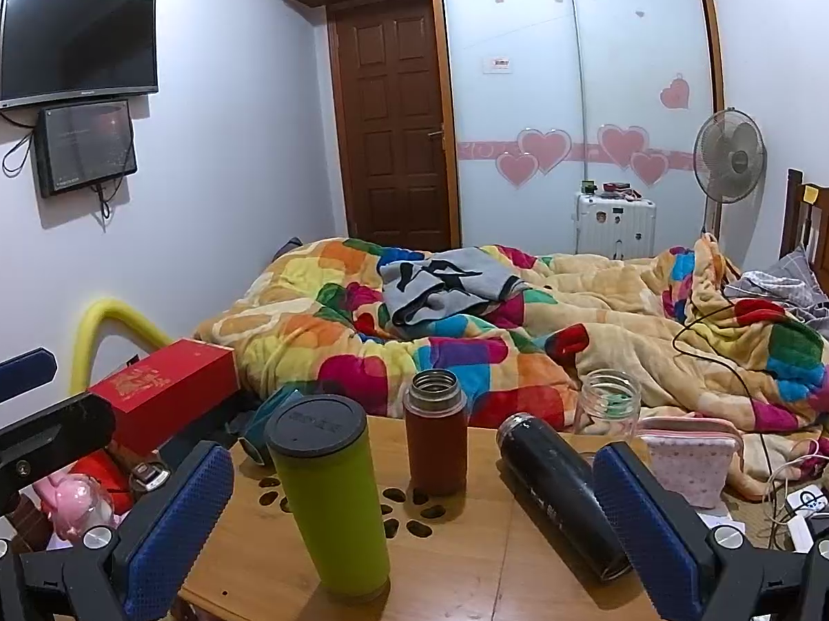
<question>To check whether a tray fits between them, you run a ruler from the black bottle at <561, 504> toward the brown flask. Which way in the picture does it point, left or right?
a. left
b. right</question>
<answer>a</answer>
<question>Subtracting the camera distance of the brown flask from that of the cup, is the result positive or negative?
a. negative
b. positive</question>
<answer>a</answer>
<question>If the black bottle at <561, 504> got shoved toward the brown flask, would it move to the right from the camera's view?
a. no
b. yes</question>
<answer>a</answer>
